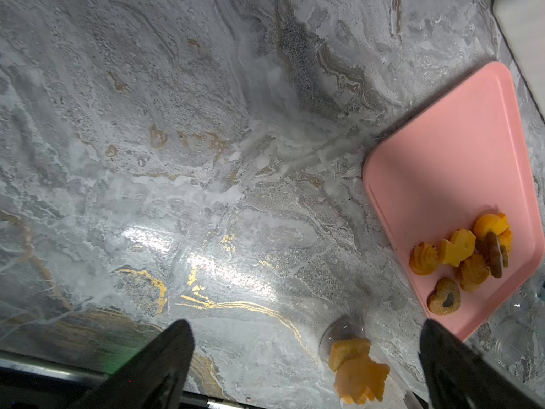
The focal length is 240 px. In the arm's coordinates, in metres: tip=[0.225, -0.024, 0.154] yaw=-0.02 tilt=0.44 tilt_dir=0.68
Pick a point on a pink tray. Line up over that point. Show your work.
Pink tray: pixel (448, 171)
Going straight down, the gripper lands at: (256, 230)
Offset right in the image ≈ 0.229 m
Offset up in the image ≈ 0.048 m
Image right, in the arm's axes = (cos(yaw), sin(yaw)) = (cos(-0.02), sin(-0.02)) = (1.000, -0.020)
Image up, in the arm's axes = (-sin(yaw), cos(yaw)) = (0.020, 1.000)
Move = offset right × image right + offset up × image up = 0.229 × (1.000, -0.020) + 0.048 × (0.020, 1.000) = (0.230, 0.043) m
Goal = tip + move = (0.225, -0.024) + (0.230, 0.043) = (0.455, 0.019) m
Distance to move = √(0.230² + 0.043²) = 0.234 m
Lined up to begin with (within 0.02 m)? 0.234 ≥ 0.02, so no
